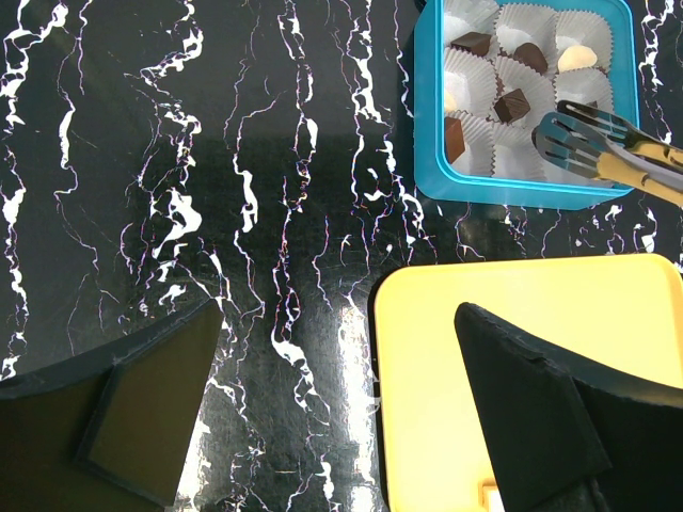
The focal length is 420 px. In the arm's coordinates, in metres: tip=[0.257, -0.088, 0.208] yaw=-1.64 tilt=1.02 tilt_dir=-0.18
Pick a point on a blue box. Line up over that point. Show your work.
Blue box: at (438, 180)
Spot straight below the gripper: (297, 317)
Error right in the image ≈ 0.109 m
Error up in the image ≈ 0.112 m
Image right, in the arm's axes = (cos(yaw), sin(yaw)) = (cos(-1.64), sin(-1.64)) = (-0.069, -0.998)
Image up, in the arm's axes = (-sin(yaw), cos(yaw)) = (0.998, -0.069)
Move = error right × image right + error up × image up = 0.109 × (-0.069, -0.998) + 0.112 × (0.998, -0.069) = (0.104, -0.117) m
Target = tip + move = (0.257, -0.088) + (0.104, -0.117) = (0.361, -0.205) m
Length of the move = √(0.104² + (-0.117)²) = 0.157 m
Lined up to begin with (within 0.02 m)? 0.157 ≥ 0.02, so no
